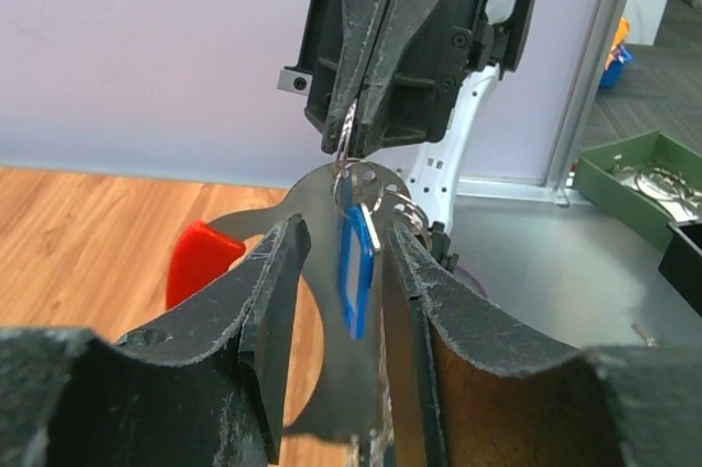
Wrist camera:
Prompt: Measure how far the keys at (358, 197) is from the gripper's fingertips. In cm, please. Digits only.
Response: 1.5

